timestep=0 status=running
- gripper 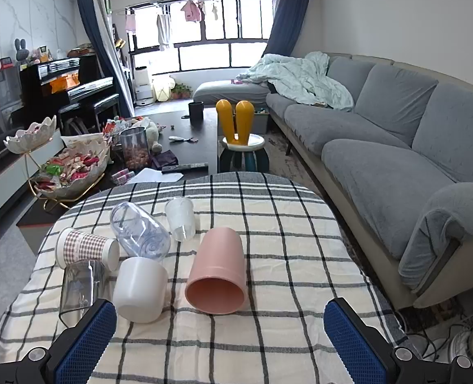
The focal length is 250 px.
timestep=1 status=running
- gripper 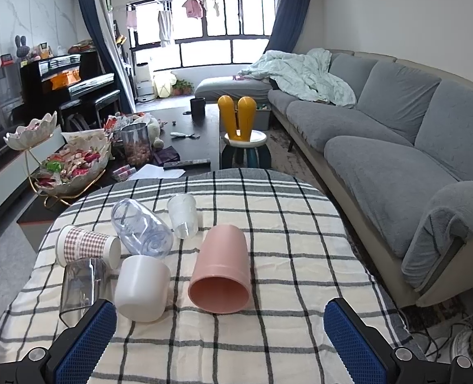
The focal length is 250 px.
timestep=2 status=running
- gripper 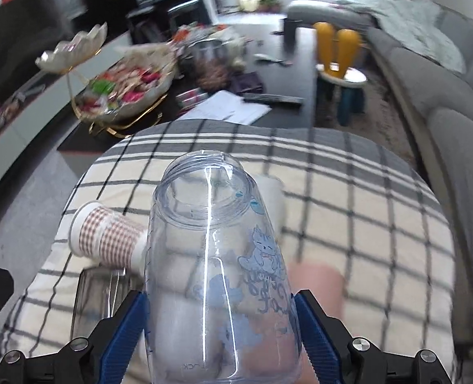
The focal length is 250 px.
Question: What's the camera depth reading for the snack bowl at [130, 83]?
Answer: 58 centimetres

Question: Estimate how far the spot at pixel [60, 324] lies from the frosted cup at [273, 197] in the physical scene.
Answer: 30 centimetres

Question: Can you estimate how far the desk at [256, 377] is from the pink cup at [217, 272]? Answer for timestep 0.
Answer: 13 centimetres

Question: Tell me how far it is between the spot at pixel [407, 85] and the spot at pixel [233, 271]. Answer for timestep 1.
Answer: 167 centimetres

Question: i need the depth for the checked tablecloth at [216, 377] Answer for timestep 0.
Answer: 22 centimetres

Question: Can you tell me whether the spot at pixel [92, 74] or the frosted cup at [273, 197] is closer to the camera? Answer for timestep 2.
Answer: The frosted cup at [273, 197]

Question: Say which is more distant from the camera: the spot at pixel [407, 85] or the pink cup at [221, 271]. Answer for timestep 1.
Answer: The spot at pixel [407, 85]

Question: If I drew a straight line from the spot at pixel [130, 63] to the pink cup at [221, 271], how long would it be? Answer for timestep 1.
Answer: 489 centimetres

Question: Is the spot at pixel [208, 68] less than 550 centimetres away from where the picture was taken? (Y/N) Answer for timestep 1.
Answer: Y

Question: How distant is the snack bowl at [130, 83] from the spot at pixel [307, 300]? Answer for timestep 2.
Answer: 66 centimetres

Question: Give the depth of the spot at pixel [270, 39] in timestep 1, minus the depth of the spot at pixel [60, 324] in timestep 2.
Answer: 266 centimetres

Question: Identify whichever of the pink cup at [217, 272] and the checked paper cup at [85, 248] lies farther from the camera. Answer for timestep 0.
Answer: The checked paper cup

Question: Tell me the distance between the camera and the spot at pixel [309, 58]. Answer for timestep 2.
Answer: 88 centimetres

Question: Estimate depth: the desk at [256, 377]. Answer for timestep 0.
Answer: 22 centimetres

